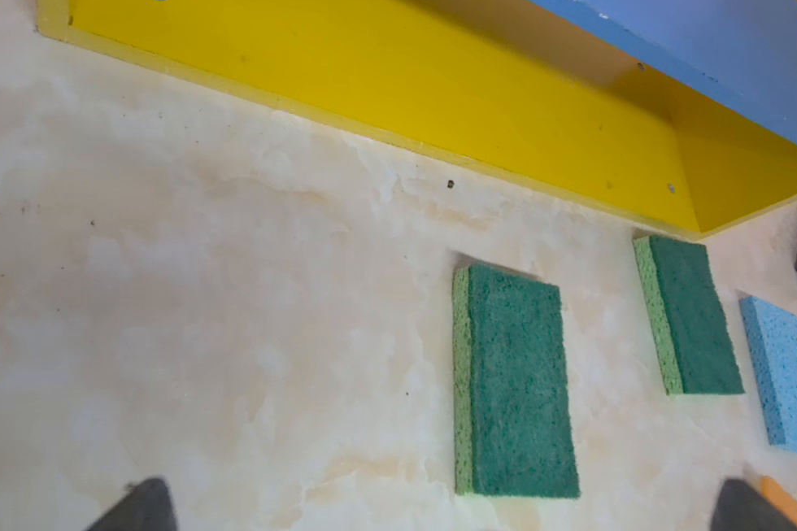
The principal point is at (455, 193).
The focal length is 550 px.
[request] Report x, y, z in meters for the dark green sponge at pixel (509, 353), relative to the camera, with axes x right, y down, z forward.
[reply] 0.041, 0.083, 0.314
